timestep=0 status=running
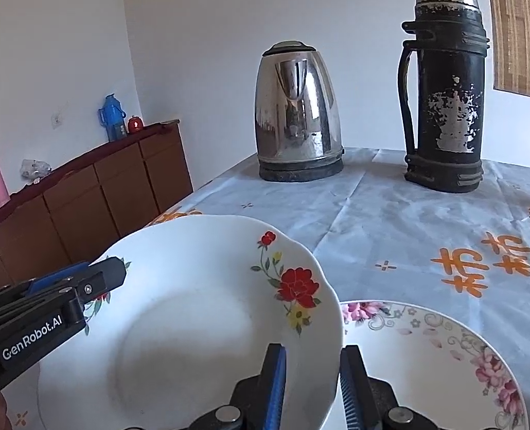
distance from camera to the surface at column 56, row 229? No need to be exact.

Around 1.6 m

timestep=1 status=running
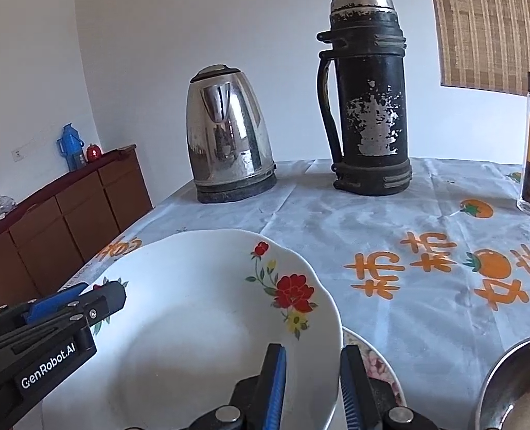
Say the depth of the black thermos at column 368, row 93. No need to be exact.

Around 0.4 m

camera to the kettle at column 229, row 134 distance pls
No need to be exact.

Around 0.5 m

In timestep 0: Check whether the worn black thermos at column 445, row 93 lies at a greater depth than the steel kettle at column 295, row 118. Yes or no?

No

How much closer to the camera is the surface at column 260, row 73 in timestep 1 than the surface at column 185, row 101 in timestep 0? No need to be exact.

0.5 m

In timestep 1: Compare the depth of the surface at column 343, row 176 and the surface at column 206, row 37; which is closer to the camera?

The surface at column 343, row 176

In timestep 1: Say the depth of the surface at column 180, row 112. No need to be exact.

Around 2.1 m

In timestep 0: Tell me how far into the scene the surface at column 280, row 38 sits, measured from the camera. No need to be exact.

Around 1.7 m

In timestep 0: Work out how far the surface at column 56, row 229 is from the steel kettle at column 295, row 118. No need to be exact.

Around 1.7 m

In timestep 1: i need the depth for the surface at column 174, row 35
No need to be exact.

Around 1.8 m

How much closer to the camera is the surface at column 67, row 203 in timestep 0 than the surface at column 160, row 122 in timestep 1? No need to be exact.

0.5 m

